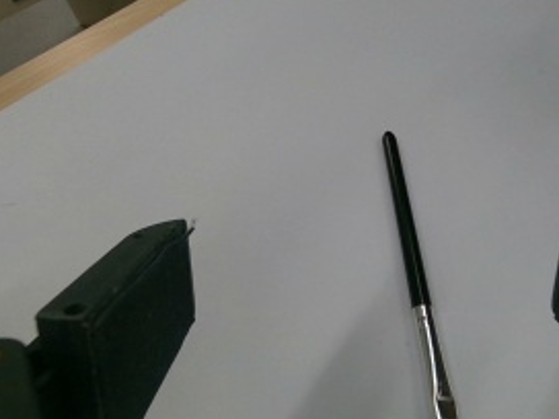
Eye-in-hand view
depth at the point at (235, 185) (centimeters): 22.8
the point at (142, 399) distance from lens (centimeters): 7.8
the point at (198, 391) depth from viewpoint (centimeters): 16.2
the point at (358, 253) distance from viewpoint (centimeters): 18.6
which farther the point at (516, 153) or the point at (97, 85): point at (97, 85)
